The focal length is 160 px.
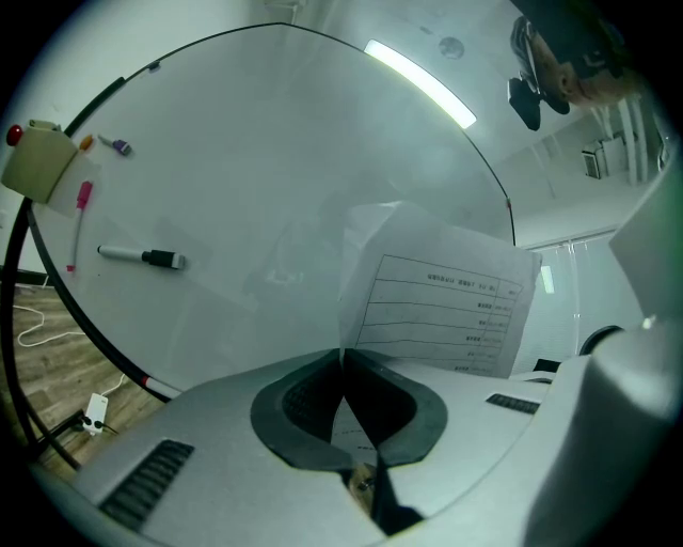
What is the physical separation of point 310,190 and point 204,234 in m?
0.115

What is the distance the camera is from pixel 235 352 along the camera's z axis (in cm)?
12.1

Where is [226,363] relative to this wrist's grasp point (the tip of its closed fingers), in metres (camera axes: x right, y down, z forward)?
(-0.112, 0.029, 0.007)

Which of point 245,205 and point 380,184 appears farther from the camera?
point 380,184

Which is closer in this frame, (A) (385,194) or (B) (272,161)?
(B) (272,161)

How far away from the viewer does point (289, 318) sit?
14.1cm

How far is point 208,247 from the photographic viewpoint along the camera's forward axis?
0.401 ft

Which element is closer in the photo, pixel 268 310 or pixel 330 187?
pixel 268 310

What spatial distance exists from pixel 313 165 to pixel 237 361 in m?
0.219

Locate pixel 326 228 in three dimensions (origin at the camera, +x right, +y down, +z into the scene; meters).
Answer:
(-0.016, -0.047, 0.163)

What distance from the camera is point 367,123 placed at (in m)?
0.207

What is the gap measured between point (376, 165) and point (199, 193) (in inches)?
8.60

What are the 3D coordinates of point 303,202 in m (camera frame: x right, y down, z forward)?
(-0.039, -0.074, 0.157)

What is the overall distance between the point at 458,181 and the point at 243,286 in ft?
1.460

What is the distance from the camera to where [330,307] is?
155 millimetres

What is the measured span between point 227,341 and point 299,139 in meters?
0.236

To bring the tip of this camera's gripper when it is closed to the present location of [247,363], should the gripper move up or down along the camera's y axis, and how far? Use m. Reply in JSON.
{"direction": "down", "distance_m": 0.029}

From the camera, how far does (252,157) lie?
14.2cm

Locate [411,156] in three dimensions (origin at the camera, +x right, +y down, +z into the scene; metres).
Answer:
(0.122, -0.203, 0.232)

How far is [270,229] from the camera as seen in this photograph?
144 millimetres

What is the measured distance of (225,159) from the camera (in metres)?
0.131

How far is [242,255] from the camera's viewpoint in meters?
0.133

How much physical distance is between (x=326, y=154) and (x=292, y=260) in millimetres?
140

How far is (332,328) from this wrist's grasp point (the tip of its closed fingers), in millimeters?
46

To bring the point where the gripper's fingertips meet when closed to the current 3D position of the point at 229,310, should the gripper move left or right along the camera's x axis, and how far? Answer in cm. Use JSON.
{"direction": "left", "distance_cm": 10.6}
